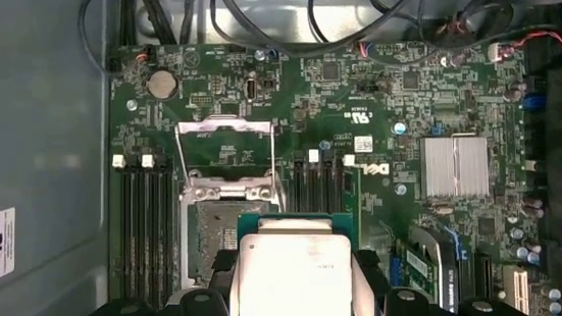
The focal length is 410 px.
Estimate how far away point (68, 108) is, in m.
0.245
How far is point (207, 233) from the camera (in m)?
0.287
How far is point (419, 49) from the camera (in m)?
0.296
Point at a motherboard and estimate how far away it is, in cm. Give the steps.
Pixel: (411, 147)
Edges: (112, 166), (525, 184)
Size in the image = sqrt((525 - 112)^2 + (184 - 166)^2) = 413 px
Real size: about 29.3 cm
Depth = focal length * real size / size in the image = 410 * 29.3 / 413 = 29.1 cm
